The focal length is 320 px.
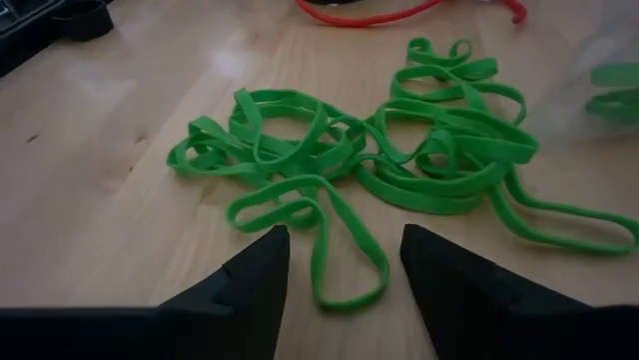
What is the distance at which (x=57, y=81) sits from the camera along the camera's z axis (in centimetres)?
21.8

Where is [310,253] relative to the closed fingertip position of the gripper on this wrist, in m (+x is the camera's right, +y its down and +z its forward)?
(-0.014, 0.005, 0.001)

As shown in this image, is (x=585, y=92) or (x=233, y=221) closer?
(x=233, y=221)

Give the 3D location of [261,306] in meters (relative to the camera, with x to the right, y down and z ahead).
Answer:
(-0.014, 0.028, 0.072)

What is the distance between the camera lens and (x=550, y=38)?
0.187 meters

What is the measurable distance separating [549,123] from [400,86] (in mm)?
67

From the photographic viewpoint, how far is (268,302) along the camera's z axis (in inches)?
3.05

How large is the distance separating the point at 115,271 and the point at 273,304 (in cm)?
7.0

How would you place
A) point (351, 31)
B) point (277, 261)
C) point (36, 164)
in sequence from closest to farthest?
point (277, 261), point (36, 164), point (351, 31)

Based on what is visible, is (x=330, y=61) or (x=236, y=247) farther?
(x=330, y=61)

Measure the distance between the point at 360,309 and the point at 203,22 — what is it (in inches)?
10.04

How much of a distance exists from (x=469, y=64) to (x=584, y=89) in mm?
52

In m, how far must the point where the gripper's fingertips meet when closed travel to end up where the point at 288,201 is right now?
0.026

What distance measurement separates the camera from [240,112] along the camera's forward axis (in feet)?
0.502

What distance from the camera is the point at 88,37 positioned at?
266 millimetres

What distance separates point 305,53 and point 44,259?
168 mm

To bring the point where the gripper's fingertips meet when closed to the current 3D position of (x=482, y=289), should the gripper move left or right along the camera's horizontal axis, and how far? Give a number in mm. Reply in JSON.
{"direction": "right", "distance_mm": 23}

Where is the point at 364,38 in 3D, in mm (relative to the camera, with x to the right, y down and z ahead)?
(28, -93, 209)

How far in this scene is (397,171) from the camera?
124 millimetres

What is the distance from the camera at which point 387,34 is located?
210mm

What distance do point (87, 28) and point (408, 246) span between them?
314mm

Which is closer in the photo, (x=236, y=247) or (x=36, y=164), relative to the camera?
(x=236, y=247)

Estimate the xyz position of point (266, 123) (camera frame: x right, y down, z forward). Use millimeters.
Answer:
(-27, -29, 159)

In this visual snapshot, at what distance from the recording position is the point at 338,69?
0.611ft

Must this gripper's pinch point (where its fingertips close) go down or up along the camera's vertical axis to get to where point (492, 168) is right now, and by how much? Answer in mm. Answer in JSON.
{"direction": "up", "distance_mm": 24}

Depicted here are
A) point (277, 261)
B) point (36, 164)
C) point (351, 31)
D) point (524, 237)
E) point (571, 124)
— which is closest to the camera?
point (277, 261)

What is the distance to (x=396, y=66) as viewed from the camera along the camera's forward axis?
184 mm
